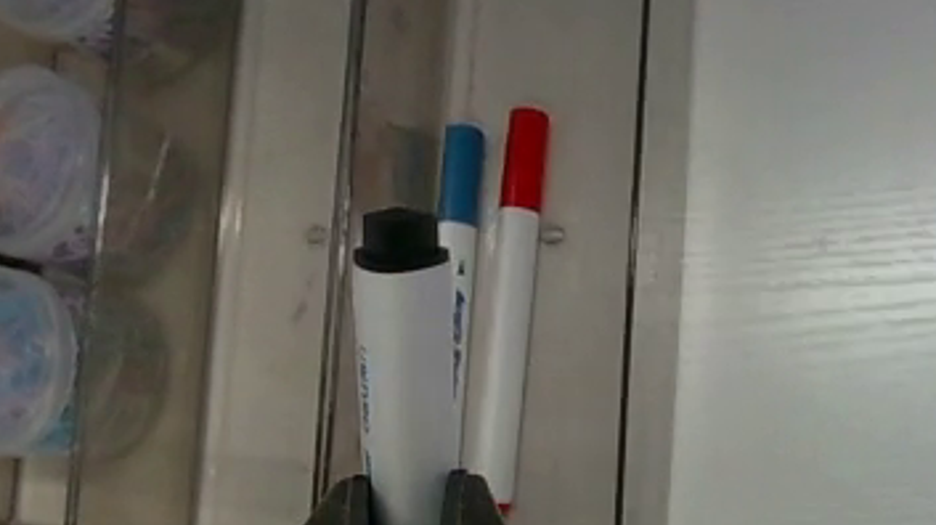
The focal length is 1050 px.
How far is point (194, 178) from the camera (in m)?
0.34
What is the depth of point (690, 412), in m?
0.29
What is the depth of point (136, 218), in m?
0.32
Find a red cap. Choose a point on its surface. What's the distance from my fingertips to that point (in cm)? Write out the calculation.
Where the fingertips would meet: at (413, 499), depth ≈ 14.9 cm
Red cap: at (531, 128), depth ≈ 30.9 cm
Ahead = object depth − fingertip depth = 30.9 − 14.9 = 16.0 cm
Right of the fingertips ≈ 2.9 cm
Down from the fingertips ≈ -8.8 cm
Total distance = √(ahead² + right² + down²) = √(16.0² + 2.9² + (-8.8)²) = 18.5 cm
